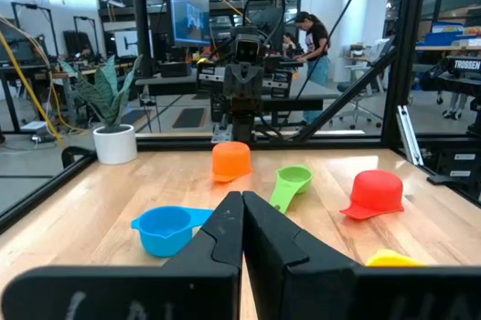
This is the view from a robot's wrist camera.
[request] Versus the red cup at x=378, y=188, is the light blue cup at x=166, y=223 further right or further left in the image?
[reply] Left
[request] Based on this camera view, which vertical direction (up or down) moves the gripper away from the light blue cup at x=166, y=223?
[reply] Up
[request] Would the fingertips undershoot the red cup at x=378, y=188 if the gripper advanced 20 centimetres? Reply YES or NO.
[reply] YES
